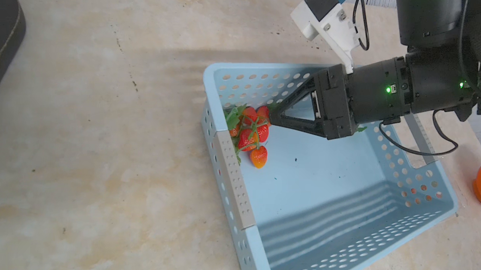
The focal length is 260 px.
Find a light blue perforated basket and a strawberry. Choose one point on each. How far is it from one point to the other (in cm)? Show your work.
Light blue perforated basket: at (337, 202), depth ≈ 34.5 cm
Strawberry: at (258, 155), depth ≈ 29.5 cm
Gap across the image ≈ 11.9 cm
Depth gap = 34.5 - 29.5 = 5.0 cm
Distance = √(gap across the image² + depth gap²) = √(11.9² + 5.0²) = 12.9 cm
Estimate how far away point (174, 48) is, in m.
0.321
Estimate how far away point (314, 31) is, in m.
0.257
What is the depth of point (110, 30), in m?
0.291
